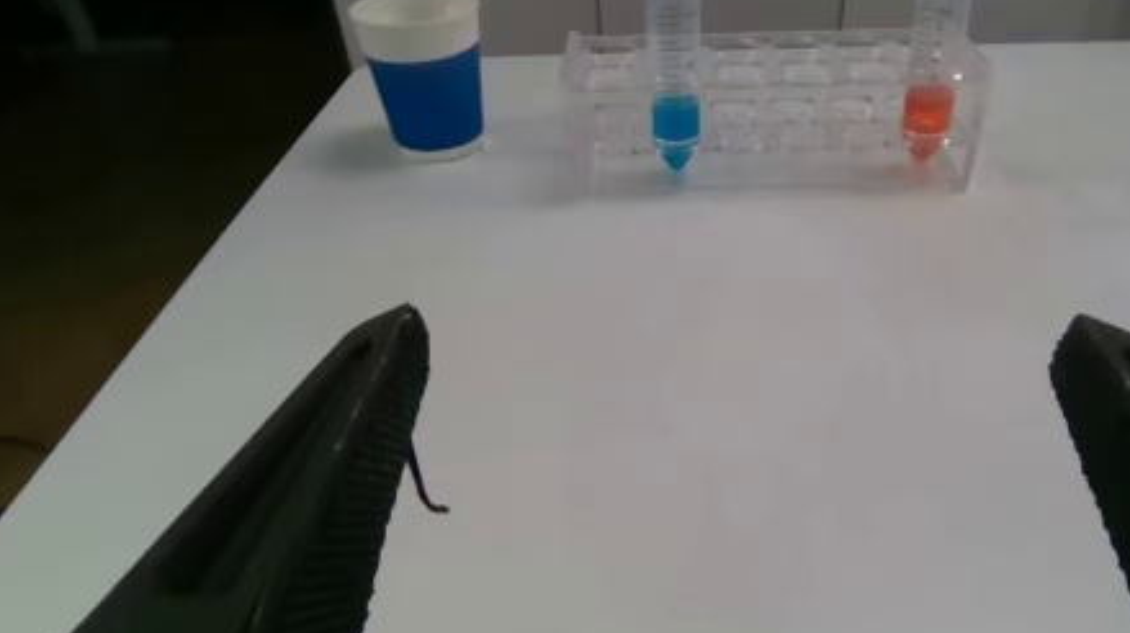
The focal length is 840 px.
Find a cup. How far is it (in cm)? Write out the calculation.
Position in the image: (415, 21)
Endpoints: (374, 75), (480, 71)
Apparent size = sqrt((480 - 374)**2 + (75 - 71)**2) = 106 px
Real size ~ 6.3 cm
Depth = focal length * real size / apparent size = 840 * 6.3 / 106 = 49.9 cm
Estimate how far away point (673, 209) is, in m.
0.487
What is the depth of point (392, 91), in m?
0.511
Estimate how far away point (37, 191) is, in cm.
212.9
